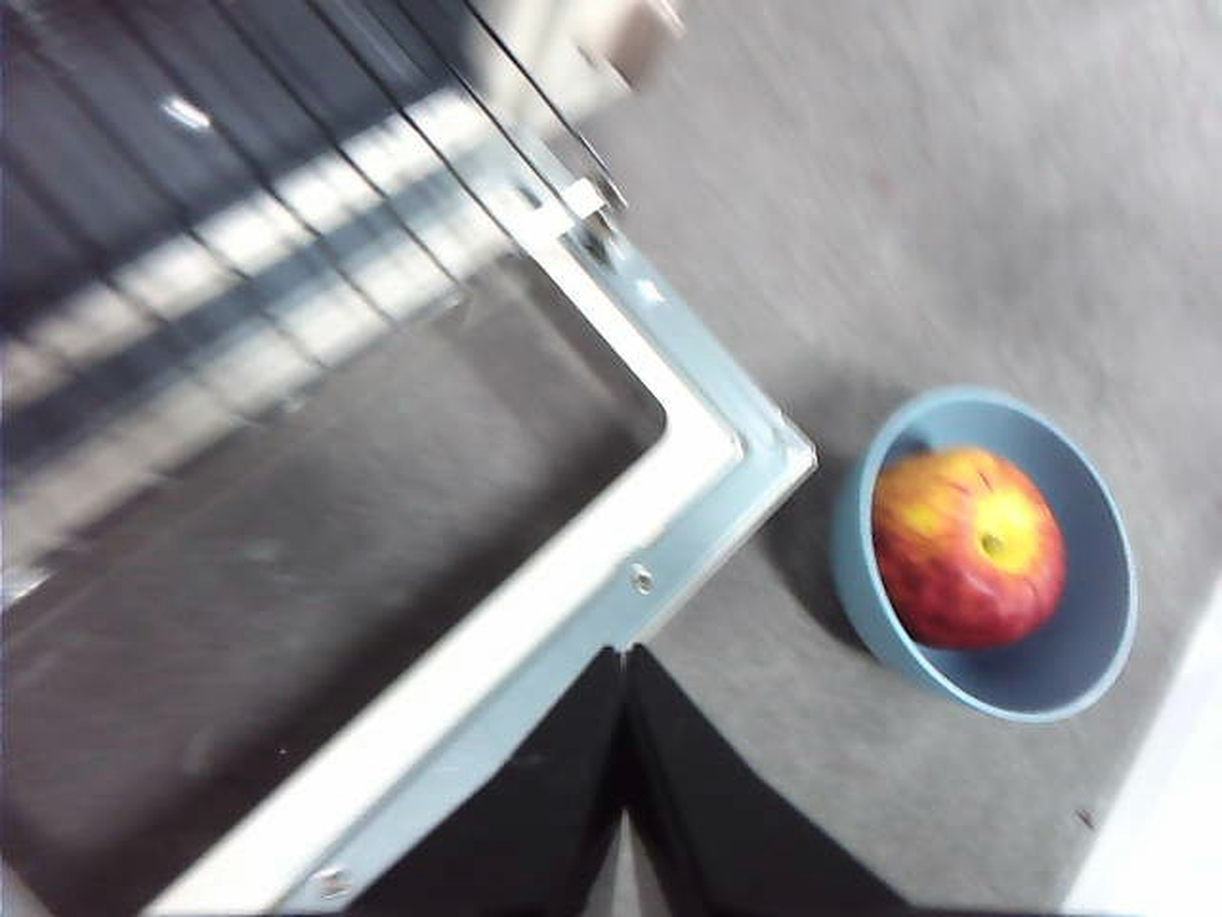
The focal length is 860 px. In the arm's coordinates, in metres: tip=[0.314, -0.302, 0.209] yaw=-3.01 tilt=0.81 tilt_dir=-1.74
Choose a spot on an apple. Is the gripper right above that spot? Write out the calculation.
Apple: pixel (969, 545)
Going straight down, the gripper lands at: (481, 752)
Gap right in the image ≈ 0.163 m
Gap up in the image ≈ 0.070 m
Image right, in the arm's axes = (cos(yaw), sin(yaw)) = (cos(-3.01), sin(-3.01)) = (-0.991, -0.131)
Image up, in the arm's axes = (-sin(yaw), cos(yaw)) = (0.131, -0.991)
Move = gap right * image right + gap up * image up = 0.163 * (-0.991, -0.131) + 0.070 * (0.131, -0.991) = (-0.152, -0.091) m
New position = tip + move = (0.314, -0.302) + (-0.152, -0.091) = (0.162, -0.393) m
Distance to move = sqrt((-0.152)^2 + (-0.091)^2) = 0.177 m
Lined up (within 0.02 m)? 0.177 >= 0.02, so no
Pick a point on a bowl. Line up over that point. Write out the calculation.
Bowl: pixel (1045, 677)
Going straight down, the gripper lands at: (481, 752)
Gap right in the image ≈ 0.212 m
Gap up in the image ≈ 0.032 m
Image right, in the arm's axes = (cos(yaw), sin(yaw)) = (cos(-3.01), sin(-3.01)) = (-0.991, -0.131)
Image up, in the arm's axes = (-sin(yaw), cos(yaw)) = (0.131, -0.991)
Move = gap right * image right + gap up * image up = 0.212 * (-0.991, -0.131) + 0.032 * (0.131, -0.991) = (-0.206, -0.059) m
New position = tip + move = (0.314, -0.302) + (-0.206, -0.059) = (0.108, -0.361) m
Distance to move = sqrt((-0.206)^2 + (-0.059)^2) = 0.214 m
Lined up to begin with (within 0.02 m)? 0.214 >= 0.02, so no
